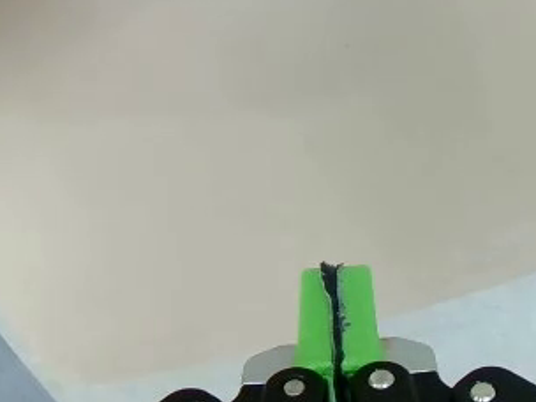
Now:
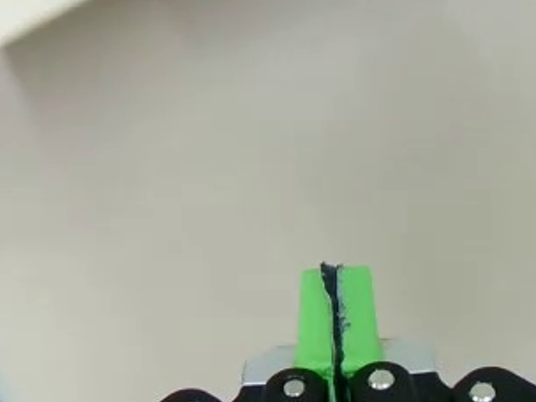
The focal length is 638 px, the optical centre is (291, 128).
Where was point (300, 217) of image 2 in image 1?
[264, 113]
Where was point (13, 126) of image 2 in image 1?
out of view
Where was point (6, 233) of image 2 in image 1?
out of view
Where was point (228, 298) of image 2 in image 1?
[195, 197]
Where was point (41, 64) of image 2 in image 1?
out of view
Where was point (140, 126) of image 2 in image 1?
[96, 28]
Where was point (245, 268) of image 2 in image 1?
[211, 166]
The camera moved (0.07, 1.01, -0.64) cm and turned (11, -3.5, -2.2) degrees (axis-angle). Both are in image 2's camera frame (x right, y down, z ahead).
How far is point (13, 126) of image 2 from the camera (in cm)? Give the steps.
Match in image 1: out of view, so can't triangulate
Depth ≈ 40.8 cm
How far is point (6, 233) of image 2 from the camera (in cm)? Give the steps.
Match in image 1: out of view, so can't triangulate
Depth ≈ 43.2 cm
